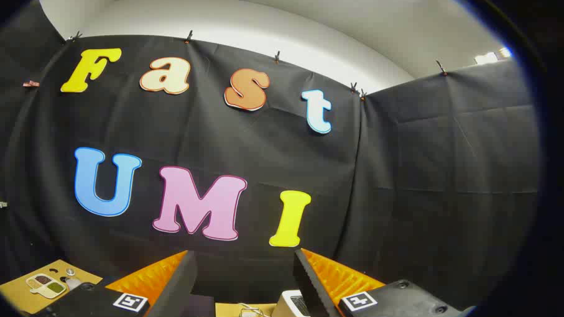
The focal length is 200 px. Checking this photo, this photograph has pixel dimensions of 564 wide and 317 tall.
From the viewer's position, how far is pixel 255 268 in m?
0.76

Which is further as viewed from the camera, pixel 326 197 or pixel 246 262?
pixel 326 197

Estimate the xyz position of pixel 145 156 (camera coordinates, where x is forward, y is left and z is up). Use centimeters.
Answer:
(66.7, 52.5, 1.4)

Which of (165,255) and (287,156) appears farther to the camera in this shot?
(287,156)

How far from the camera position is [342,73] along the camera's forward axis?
53.70 inches

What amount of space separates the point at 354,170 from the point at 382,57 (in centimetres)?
164.2

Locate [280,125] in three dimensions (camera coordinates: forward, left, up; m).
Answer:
(0.963, 0.003, 0.182)

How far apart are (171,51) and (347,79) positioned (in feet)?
3.87

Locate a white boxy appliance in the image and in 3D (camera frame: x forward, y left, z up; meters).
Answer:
(293, 315), at (0.419, -0.065, -0.514)

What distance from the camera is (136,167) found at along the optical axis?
2.109ft

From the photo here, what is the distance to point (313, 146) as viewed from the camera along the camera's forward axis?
102.1cm

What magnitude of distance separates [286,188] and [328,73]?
974mm

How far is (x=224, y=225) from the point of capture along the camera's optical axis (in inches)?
29.31

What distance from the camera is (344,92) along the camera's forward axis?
126.2cm

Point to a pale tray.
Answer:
(46, 284)

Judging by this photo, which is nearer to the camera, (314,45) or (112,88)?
(112,88)

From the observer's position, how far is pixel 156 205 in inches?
25.53

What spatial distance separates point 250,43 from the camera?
1.06m

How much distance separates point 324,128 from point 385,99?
0.55m
